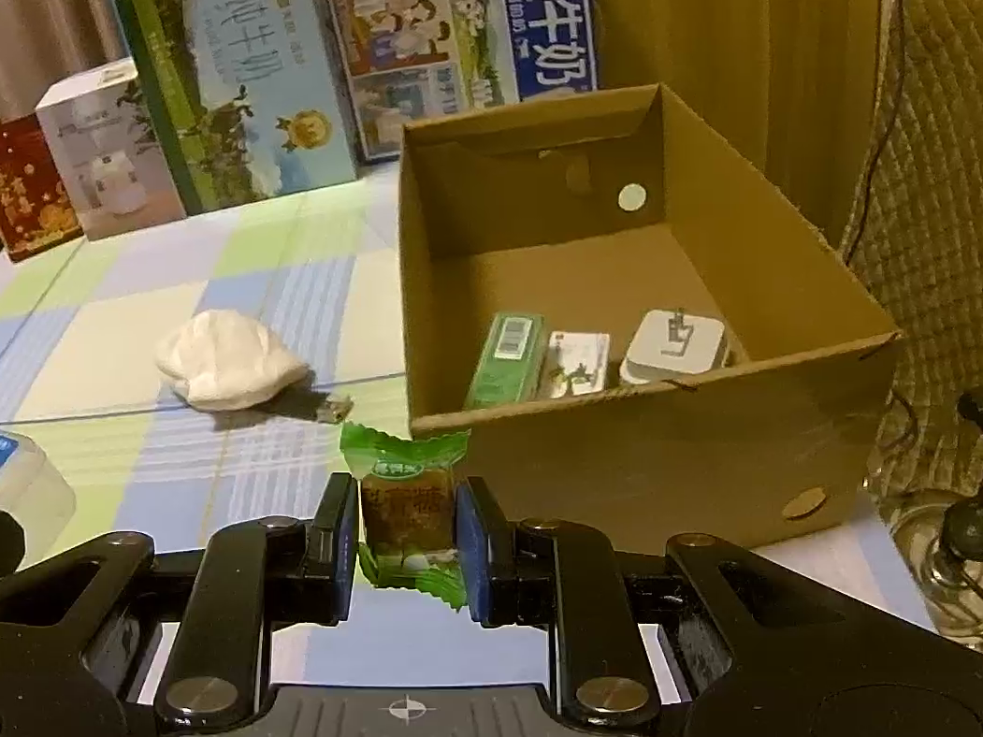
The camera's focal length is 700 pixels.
> In the image, does the white cloth near (223, 359) appear up or down from the cardboard box near (446, 30)?
down
> Must the white cloth near (223, 359) go left or right to be in the horizontal centre of the picture?
right
> Which way must the white cloth near (223, 359) move to reach the cardboard box near (446, 30), left or right?
right
